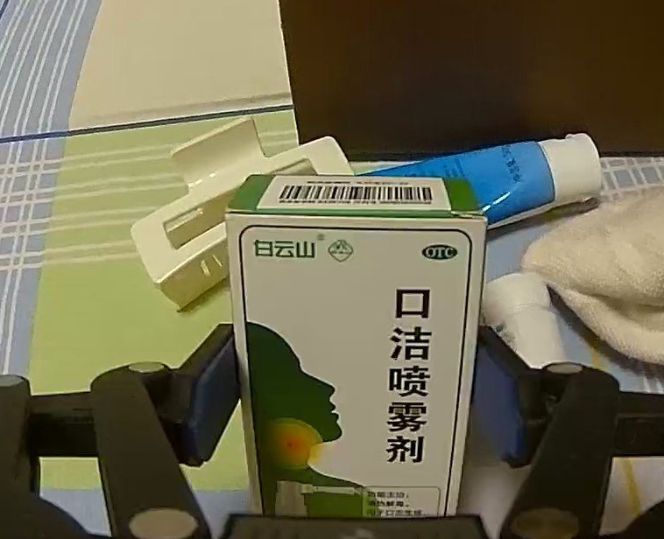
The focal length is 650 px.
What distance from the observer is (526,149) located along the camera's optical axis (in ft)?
0.82

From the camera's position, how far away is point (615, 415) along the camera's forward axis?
87mm

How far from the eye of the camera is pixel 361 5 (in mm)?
207

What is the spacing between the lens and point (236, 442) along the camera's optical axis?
22.4 centimetres

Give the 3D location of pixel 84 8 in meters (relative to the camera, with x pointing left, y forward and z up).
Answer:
(0.149, 0.346, 0.151)

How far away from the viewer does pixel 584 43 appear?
0.22 m

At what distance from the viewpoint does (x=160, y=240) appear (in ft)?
0.78

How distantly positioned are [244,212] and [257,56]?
211 mm

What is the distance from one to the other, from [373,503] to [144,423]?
80 millimetres

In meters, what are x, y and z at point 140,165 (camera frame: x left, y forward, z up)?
(0.088, 0.288, 0.046)

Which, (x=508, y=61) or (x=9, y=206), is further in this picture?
(x=9, y=206)

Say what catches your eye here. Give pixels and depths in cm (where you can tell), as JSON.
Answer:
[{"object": "white plastic tray-like holder", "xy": [217, 220]}, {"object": "white-and-green upright cardboard medicine carton", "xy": [362, 360], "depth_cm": 13.8}, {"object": "desk", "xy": [24, 80], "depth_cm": 32.0}]

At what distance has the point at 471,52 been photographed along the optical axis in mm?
224

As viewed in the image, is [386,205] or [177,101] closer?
[386,205]

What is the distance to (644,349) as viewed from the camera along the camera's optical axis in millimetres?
212

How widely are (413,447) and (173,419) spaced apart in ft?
0.20

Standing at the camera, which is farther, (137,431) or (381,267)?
(381,267)

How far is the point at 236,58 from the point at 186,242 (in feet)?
0.40
